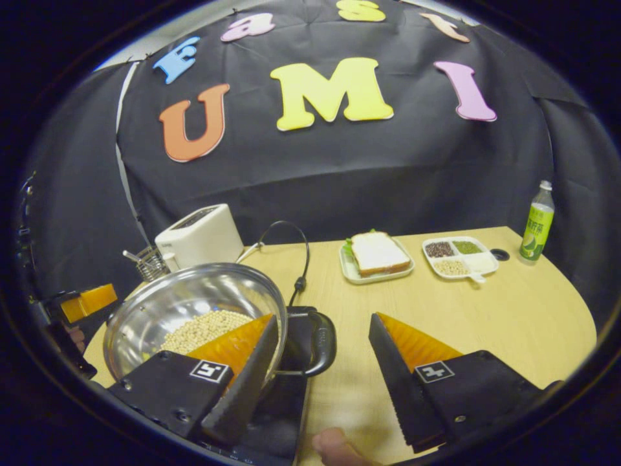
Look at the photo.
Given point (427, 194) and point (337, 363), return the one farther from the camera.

Of the pair point (427, 194) and point (337, 363), the one farther out is point (427, 194).

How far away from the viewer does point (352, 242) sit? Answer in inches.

Relative to the camera, point (352, 242) sits at a depth of 18.4 in.

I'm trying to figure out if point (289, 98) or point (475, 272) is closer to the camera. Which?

Of point (289, 98) and point (475, 272), the one in front from the camera's view is point (475, 272).

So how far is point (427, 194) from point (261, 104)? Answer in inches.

The actual distance between point (427, 194) and point (261, 104) is close to 24.5 in.

